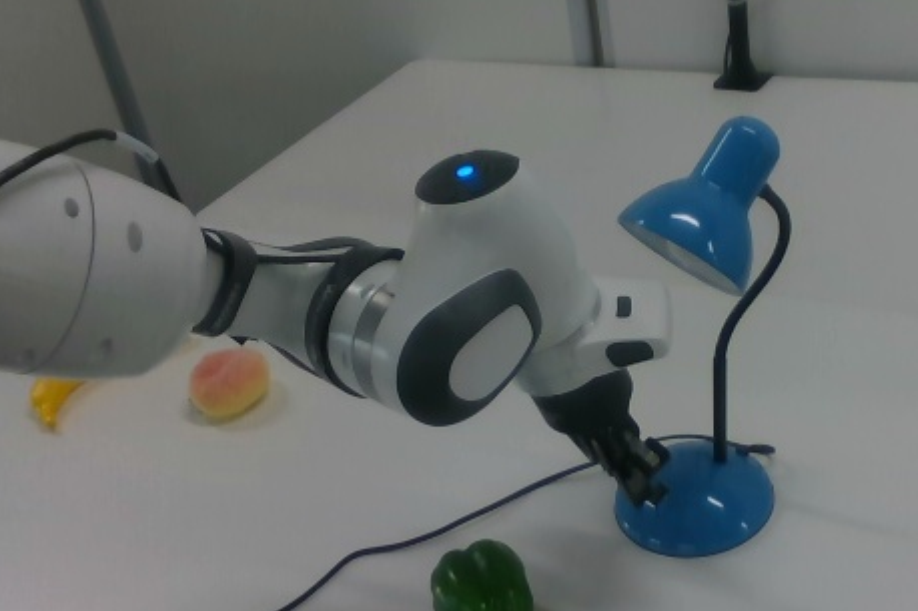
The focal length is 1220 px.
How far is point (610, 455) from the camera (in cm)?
94.5
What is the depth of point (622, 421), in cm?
91.0
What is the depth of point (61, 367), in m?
0.58
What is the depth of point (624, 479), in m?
0.97
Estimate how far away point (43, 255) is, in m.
0.55
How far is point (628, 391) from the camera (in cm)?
90.9
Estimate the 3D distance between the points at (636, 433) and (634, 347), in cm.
10.3
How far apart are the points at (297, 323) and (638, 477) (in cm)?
29.0
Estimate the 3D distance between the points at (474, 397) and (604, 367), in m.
0.12
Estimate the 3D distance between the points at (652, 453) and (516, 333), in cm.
19.4
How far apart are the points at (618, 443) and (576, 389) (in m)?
0.06
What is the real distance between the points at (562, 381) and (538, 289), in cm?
8.6
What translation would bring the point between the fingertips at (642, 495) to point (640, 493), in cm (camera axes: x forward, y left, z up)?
-2.4, 0.3, 0.5
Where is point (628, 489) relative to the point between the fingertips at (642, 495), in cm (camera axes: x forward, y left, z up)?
-2.5, 1.2, 0.8
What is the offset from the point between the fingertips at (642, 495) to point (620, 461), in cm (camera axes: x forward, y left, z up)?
-5.7, 2.0, 3.5
